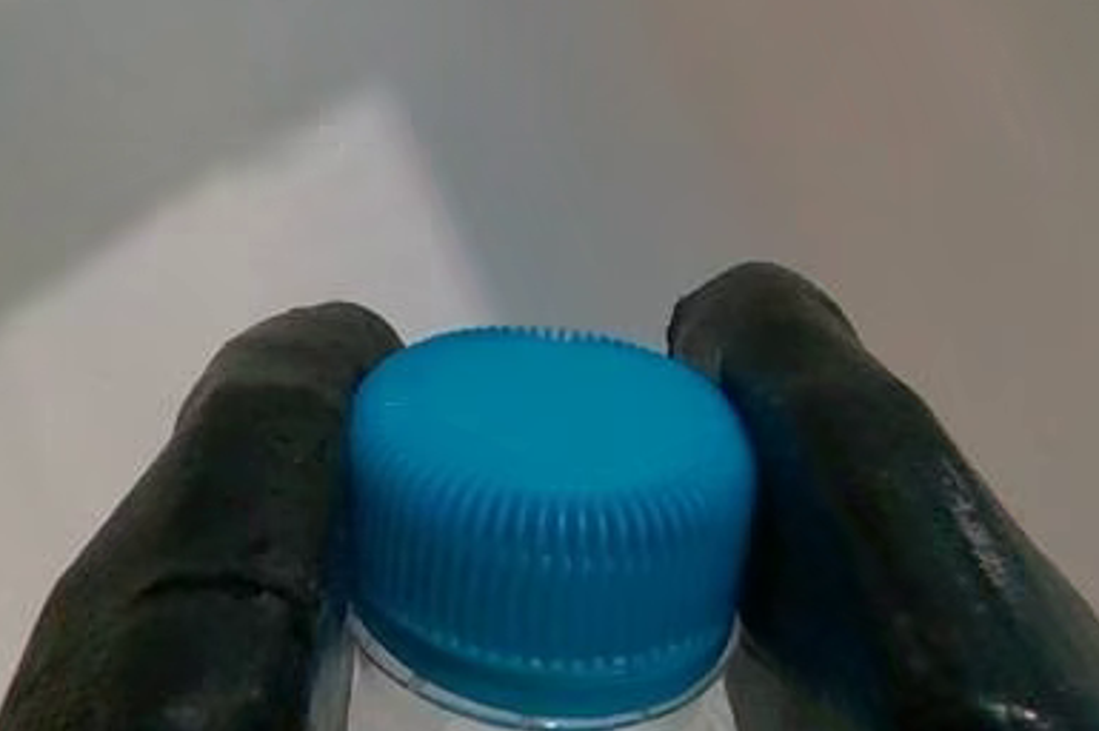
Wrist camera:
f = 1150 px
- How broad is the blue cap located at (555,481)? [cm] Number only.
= 2.5
